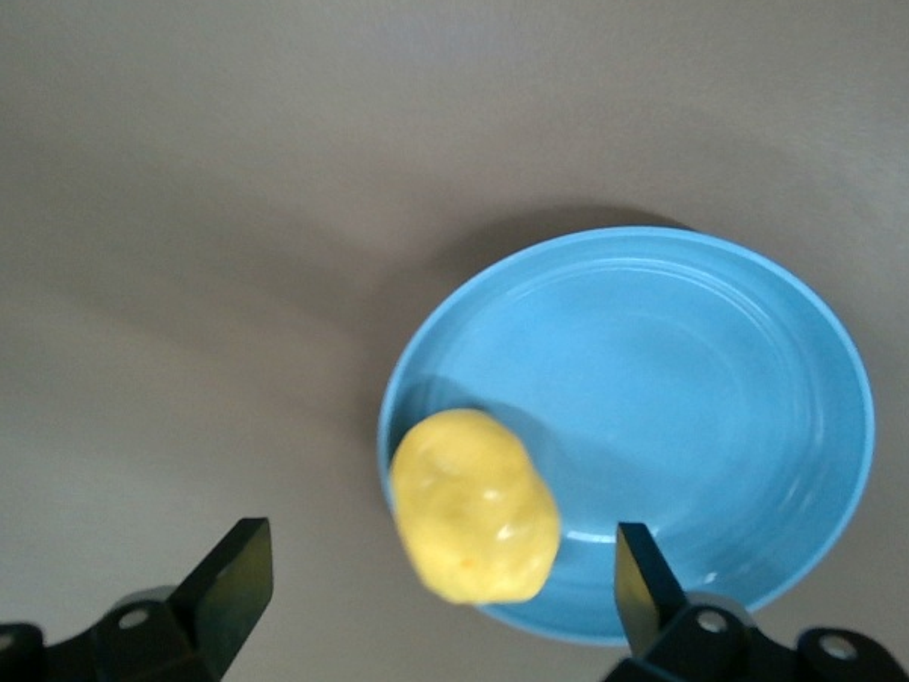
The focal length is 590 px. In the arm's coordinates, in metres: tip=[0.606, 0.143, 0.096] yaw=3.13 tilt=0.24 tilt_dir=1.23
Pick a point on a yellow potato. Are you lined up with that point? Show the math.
Yellow potato: pixel (474, 504)
Spot straight below the gripper: (469, 425)
Offset right in the picture ~ 0.002 m
Offset up in the picture ~ -0.025 m
Picture right, in the arm's axes = (cos(yaw), sin(yaw)) = (cos(3.13), sin(3.13)) = (-1.000, 0.012)
Picture up, in the arm's axes = (-sin(yaw), cos(yaw)) = (-0.012, -1.000)
Move = offset right * picture right + offset up * picture up = 0.002 * (-1.000, 0.012) + (-0.025) * (-0.012, -1.000) = (-0.002, 0.025) m
New position = tip + move = (0.606, 0.143) + (-0.002, 0.025) = (0.604, 0.168) m
Length of the move = sqrt((-0.002)**2 + 0.025**2) = 0.025 m
Lined up (within 0.02 m)? 0.025 >= 0.02, so no
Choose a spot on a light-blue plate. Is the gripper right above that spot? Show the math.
Light-blue plate: pixel (681, 395)
Spot straight below the gripper: (469, 425)
Offset right in the picture ~ 0.087 m
Offset up in the picture ~ -0.002 m
Picture right, in the arm's axes = (cos(yaw), sin(yaw)) = (cos(3.13), sin(3.13)) = (-1.000, 0.012)
Picture up, in the arm's axes = (-sin(yaw), cos(yaw)) = (-0.012, -1.000)
Move = offset right * picture right + offset up * picture up = 0.087 * (-1.000, 0.012) + (-0.002) * (-0.012, -1.000) = (-0.087, 0.003) m
New position = tip + move = (0.606, 0.143) + (-0.087, 0.003) = (0.519, 0.146) m
Length of the move = sqrt((-0.087)**2 + 0.003**2) = 0.087 m
Lined up (within 0.02 m)? 0.087 >= 0.02, so no
